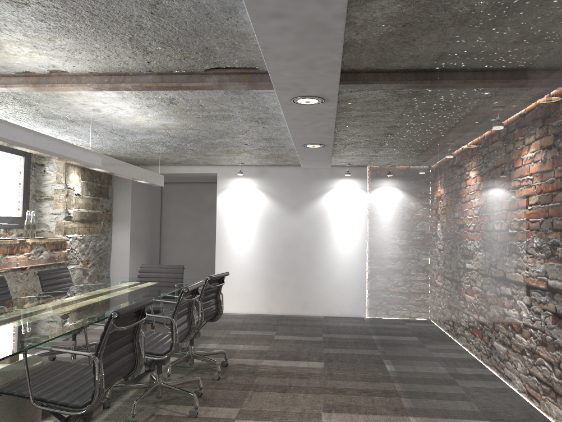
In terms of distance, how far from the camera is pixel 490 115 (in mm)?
1826

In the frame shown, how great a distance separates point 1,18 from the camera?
2265mm

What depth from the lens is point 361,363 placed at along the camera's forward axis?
4574mm

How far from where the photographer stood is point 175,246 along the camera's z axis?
869 centimetres

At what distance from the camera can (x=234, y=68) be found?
301 cm

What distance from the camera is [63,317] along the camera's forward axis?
273 centimetres

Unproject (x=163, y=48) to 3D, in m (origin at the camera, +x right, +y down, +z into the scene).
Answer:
(-0.62, -0.85, 2.61)

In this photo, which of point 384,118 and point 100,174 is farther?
point 100,174

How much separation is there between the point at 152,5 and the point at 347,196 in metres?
5.26

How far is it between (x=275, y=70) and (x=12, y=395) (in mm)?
1951

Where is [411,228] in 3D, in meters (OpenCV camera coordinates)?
(0.90, 0.12, 3.45)

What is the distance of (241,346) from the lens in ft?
16.9

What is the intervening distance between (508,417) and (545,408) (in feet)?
0.98

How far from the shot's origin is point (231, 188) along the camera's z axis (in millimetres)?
7266

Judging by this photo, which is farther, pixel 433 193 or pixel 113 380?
pixel 433 193

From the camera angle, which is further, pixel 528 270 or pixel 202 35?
pixel 202 35

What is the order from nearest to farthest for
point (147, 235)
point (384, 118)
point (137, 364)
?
point (137, 364) → point (384, 118) → point (147, 235)

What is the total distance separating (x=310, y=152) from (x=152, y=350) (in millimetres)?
2686

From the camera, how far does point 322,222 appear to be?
7.13m

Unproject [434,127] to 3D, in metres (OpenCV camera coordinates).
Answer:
(0.85, -0.46, 2.75)

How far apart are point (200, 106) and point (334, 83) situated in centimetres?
143

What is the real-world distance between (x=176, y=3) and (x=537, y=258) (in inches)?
66.1

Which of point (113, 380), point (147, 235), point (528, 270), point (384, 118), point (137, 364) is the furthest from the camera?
point (147, 235)
